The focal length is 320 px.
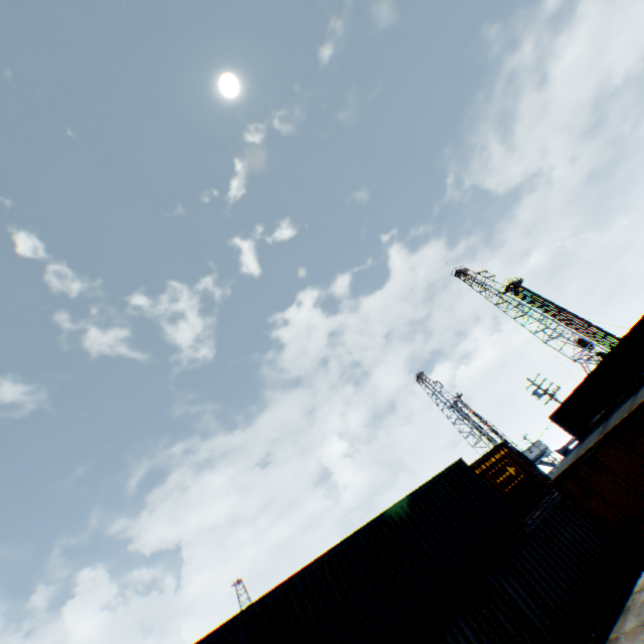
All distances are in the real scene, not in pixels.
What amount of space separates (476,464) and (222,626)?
13.4 metres

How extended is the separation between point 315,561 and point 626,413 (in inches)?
375

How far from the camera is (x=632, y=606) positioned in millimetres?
9891

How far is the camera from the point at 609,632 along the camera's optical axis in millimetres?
9672

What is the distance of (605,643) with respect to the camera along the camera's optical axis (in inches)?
369

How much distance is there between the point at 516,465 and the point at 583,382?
1033 centimetres

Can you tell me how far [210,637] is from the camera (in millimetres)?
8148

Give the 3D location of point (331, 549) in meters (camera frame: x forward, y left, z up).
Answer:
(10.16, -0.30, -7.19)

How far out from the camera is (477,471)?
644 inches

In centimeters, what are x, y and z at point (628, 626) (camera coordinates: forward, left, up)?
(920, -875, -869)

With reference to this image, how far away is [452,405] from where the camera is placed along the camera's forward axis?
7588 centimetres

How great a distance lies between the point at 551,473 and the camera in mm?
47656

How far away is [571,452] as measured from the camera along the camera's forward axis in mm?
10391

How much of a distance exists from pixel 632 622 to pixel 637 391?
6.73m

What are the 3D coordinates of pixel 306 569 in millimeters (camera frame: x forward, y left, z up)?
(9641, 467, -7396)

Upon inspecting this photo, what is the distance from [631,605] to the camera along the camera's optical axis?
393 inches
